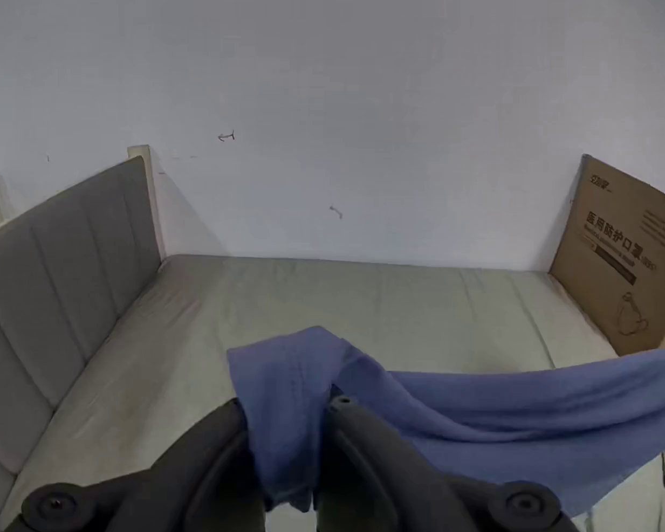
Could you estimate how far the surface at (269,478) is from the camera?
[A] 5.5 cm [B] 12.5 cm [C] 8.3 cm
C

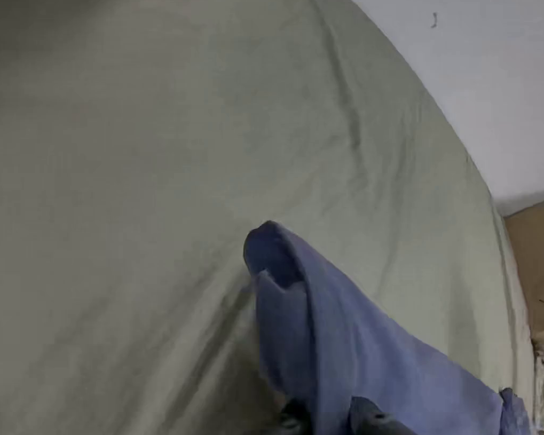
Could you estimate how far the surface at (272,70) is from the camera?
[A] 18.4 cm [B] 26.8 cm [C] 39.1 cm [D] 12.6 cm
B

